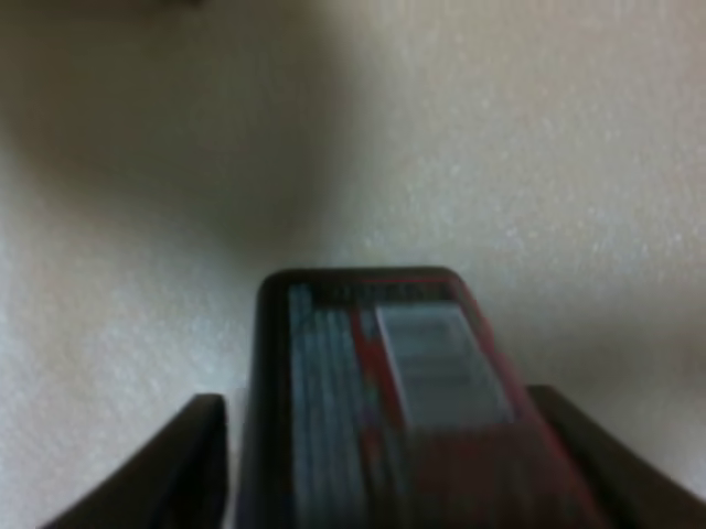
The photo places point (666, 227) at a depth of 143 mm.
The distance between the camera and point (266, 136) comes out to 130 mm.
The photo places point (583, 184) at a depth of 138 mm.
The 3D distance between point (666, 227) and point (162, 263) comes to 105 mm.
